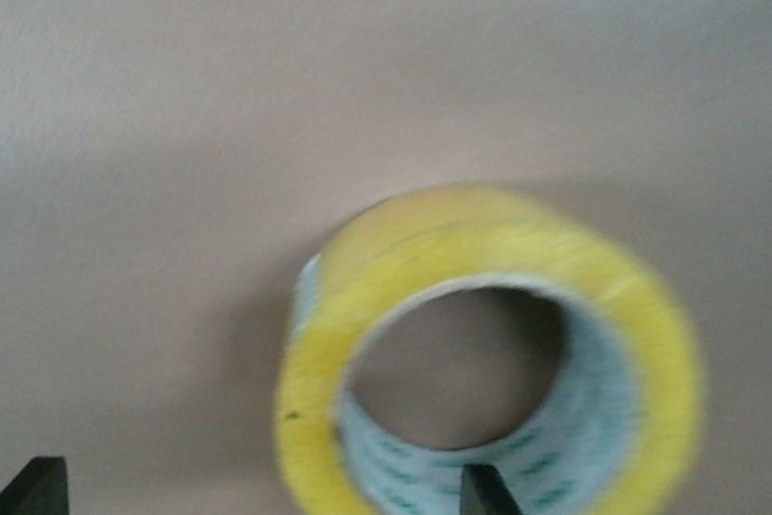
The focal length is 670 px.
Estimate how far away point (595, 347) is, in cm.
19.6
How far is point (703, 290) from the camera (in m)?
0.213
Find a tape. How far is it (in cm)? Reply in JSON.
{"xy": [590, 467], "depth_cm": 19.1}
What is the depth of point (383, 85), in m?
0.199
